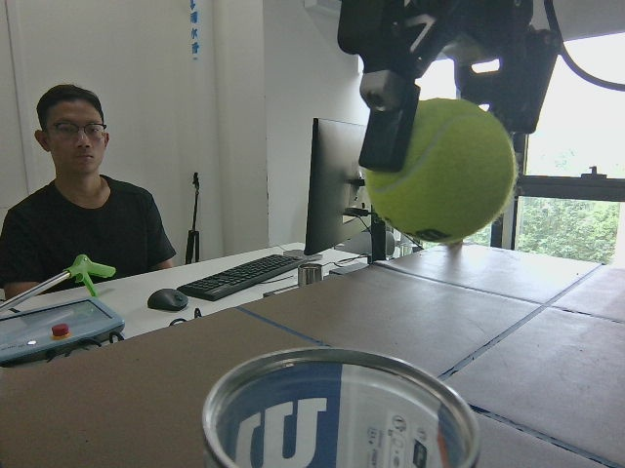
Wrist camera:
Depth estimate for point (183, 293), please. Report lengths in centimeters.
approx. 122.9 centimeters
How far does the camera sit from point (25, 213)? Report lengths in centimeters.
approx. 128.6 centimeters
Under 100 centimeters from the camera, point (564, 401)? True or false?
true
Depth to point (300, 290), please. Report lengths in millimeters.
approx. 920 millimeters
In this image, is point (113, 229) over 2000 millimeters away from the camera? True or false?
false
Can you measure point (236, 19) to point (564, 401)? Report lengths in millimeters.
approx. 2412 millimeters
